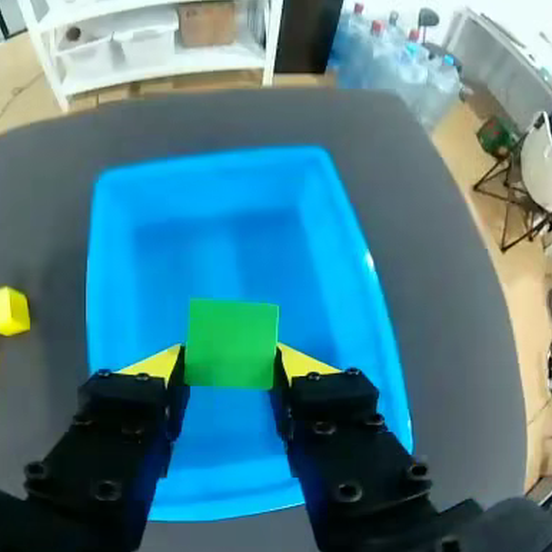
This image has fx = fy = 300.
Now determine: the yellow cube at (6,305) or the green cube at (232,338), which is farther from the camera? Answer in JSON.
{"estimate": "yellow cube"}

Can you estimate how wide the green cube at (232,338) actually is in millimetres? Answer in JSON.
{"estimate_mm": 33}

